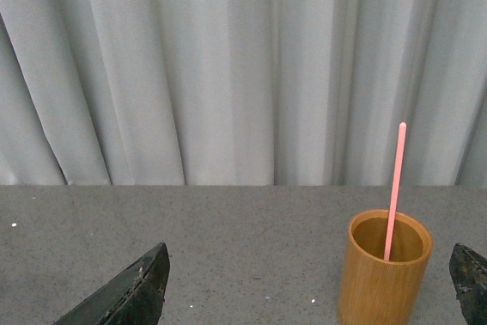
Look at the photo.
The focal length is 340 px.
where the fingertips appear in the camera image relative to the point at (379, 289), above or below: above
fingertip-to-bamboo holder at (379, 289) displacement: 91 mm to the right, 188 mm down, 152 mm forward
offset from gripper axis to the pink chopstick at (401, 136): 124 mm to the right, 75 mm down
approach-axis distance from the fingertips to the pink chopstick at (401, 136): 256 mm
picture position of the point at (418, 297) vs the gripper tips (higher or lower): lower
